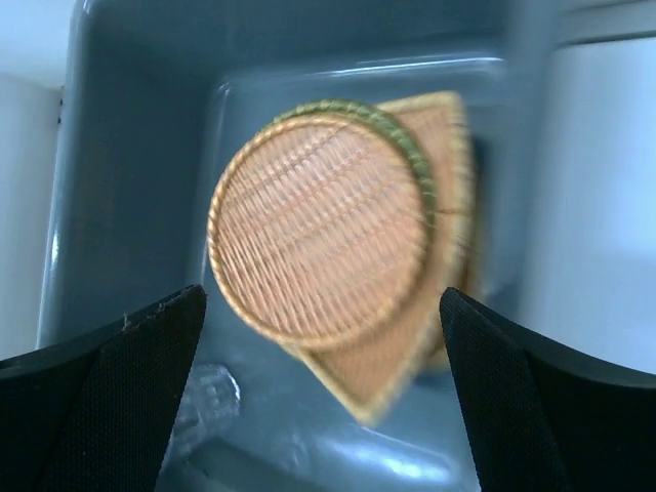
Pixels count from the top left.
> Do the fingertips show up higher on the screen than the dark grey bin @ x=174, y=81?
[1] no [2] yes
1
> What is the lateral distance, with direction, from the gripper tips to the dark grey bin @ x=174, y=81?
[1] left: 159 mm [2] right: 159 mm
1
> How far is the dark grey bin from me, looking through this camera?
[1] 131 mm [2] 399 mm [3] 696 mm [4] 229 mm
2
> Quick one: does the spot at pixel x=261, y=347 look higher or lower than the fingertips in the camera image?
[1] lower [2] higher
1
